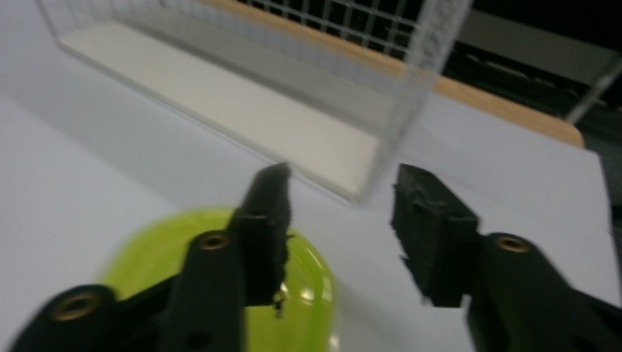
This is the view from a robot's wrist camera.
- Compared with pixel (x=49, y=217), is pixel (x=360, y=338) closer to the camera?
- Yes.
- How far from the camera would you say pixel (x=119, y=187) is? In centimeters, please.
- 24.9 cm.
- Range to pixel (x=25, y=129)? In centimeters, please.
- I'd say 28.0 cm.
